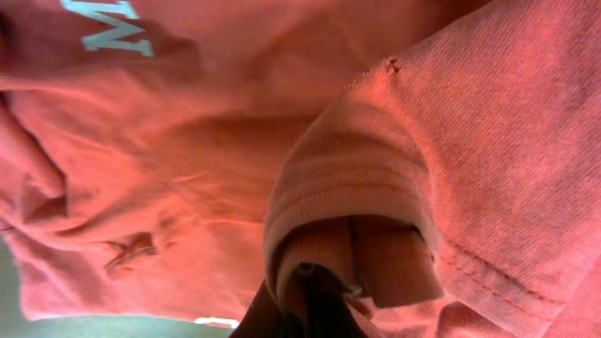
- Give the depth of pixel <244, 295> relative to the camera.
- approx. 0.202 meters
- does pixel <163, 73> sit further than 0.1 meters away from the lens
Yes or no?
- yes
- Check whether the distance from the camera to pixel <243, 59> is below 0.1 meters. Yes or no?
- no
